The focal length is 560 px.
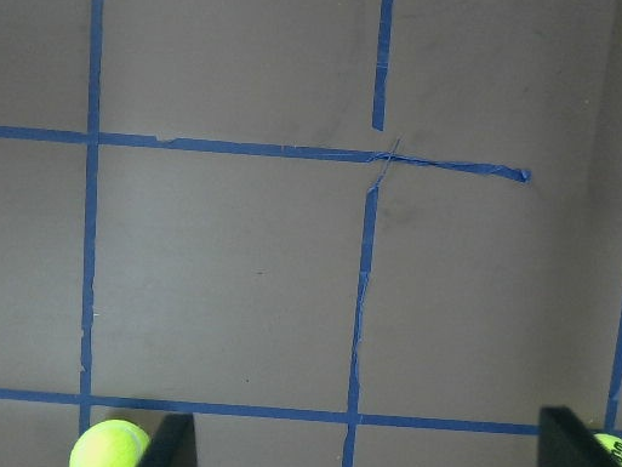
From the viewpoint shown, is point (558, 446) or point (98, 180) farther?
point (98, 180)

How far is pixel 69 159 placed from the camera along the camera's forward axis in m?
0.497

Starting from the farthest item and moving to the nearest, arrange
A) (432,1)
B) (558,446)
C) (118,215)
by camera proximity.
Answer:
(118,215), (432,1), (558,446)

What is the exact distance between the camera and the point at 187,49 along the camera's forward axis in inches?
18.89

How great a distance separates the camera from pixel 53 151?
49.6cm

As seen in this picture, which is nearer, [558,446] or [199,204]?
[558,446]

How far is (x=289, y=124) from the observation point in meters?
0.488

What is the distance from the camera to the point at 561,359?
0.517 metres

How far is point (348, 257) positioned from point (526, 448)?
0.248 metres

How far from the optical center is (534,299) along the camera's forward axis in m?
0.508

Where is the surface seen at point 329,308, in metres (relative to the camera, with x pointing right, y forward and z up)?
(0.017, 0.513, -0.068)

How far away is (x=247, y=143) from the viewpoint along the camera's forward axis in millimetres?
491

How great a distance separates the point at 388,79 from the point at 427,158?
0.076 meters

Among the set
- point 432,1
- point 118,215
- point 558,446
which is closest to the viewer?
point 558,446

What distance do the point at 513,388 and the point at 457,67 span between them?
0.296 meters

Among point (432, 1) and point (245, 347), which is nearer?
point (432, 1)

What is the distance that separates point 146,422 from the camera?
53.3 centimetres

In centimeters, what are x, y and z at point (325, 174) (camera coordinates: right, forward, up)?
(1.3, 49.4, 5.2)

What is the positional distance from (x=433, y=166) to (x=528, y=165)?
3.26 inches

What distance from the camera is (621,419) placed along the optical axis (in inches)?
20.65

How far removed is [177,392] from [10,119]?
0.285 meters

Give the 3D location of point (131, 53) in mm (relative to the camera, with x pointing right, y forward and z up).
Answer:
(-153, 481, 154)

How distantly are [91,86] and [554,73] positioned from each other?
1.308ft
